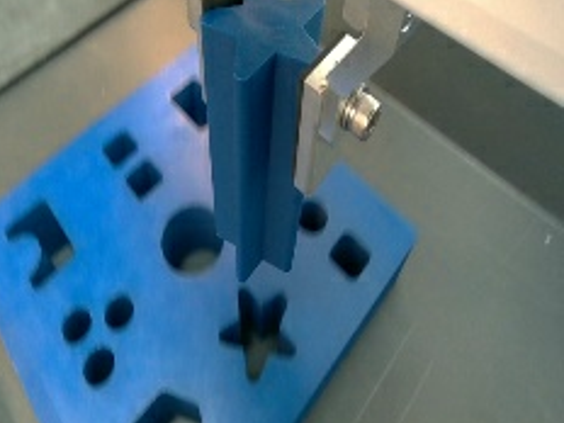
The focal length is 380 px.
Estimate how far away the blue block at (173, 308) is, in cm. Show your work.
Actual size: about 23.5 cm
Opposite edges: (17, 187), (305, 411)
Size in pixels = sqrt((305 - 17)^2 + (411 - 187)^2) = 365 px
Depth = focal length * actual size / size in pixels = 380 * 23.5 / 365 = 24.5 cm
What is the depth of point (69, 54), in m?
0.42
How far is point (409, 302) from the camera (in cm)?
28.6
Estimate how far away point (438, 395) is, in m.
0.26
